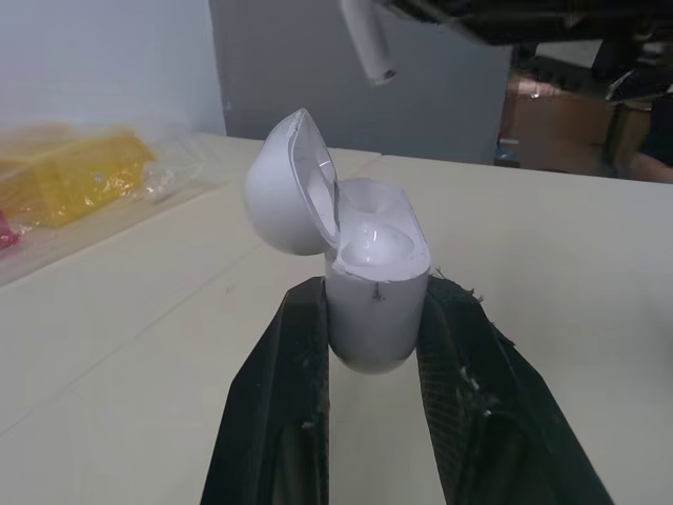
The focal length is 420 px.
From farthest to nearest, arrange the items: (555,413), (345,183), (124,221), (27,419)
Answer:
(124,221) > (27,419) > (345,183) > (555,413)

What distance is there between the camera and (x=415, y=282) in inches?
3.03

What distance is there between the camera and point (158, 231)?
0.43m

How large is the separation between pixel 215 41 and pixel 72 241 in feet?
1.87

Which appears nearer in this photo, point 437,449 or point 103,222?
point 437,449

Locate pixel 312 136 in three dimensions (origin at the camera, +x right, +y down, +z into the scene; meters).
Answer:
(-0.006, -0.026, 0.092)

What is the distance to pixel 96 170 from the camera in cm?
49.6

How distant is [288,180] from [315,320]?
0.083 feet

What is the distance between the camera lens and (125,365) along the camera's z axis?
254mm

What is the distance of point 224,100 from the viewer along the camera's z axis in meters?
0.86

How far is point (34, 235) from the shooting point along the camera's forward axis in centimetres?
43.0

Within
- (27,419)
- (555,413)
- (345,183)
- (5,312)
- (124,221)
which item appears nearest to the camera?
(555,413)

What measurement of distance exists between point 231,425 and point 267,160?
4.6cm

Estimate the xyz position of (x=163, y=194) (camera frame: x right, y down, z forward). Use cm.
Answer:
(-21.7, -7.4, 51.3)

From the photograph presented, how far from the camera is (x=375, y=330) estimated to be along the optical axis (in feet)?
0.26

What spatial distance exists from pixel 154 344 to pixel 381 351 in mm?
231

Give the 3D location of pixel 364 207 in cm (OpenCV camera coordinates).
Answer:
(0.6, -1.0, 9.3)

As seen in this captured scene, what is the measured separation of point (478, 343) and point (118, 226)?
45.6 cm

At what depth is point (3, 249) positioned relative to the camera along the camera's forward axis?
0.41m

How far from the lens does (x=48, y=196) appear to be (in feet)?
1.48

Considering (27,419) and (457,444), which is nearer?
(457,444)

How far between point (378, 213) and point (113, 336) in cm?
25.8

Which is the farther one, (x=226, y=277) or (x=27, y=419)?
(x=226, y=277)
